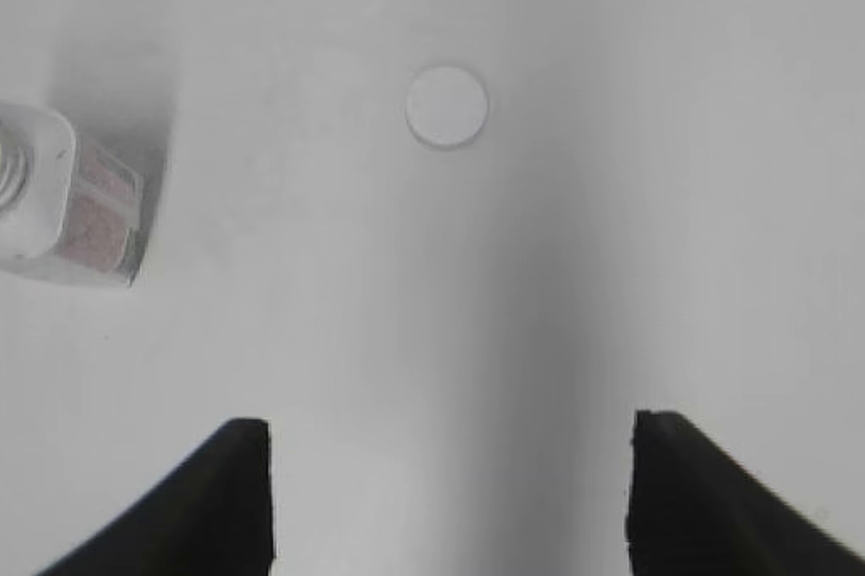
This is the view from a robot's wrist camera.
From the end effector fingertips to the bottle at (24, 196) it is 22.6 cm.
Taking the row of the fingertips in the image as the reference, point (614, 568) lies below it.
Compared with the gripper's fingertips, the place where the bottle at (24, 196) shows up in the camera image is higher.
